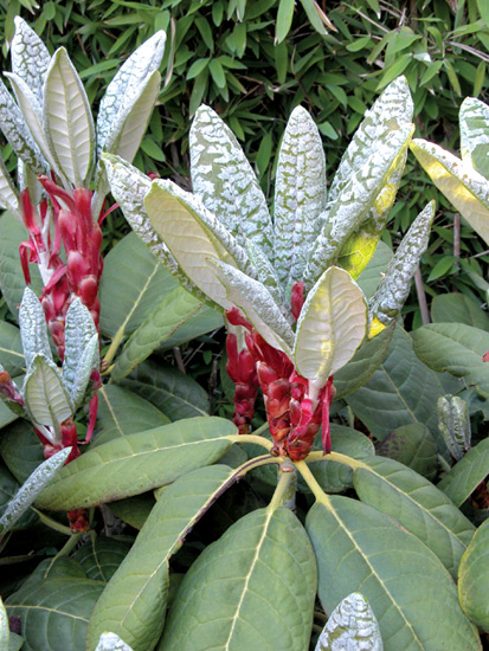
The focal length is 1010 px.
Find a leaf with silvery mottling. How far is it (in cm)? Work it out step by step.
Pixel: (297, 194)
Opposite edges: (290, 284), (304, 109)
Size in the image = √((304 - 290)² + (284 - 109)²) = 176 px
Physical size ≈ 15.5 cm
Distance from the camera = focal length · physical size / size in the image = 1010 · 15.5 / 176 = 88.9 cm
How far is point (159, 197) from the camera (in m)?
0.741
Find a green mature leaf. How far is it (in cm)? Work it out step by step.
Pixel: (139, 462)
Opposite edges: (37, 500), (233, 429)
Size in the image = √((233 - 37)² + (500 - 429)²) = 208 px
Physical size ≈ 18.8 cm
Distance from the camera = focal length · physical size / size in the image = 1010 · 18.8 / 208 = 91.3 cm
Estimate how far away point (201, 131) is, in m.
0.874
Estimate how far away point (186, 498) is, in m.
0.844
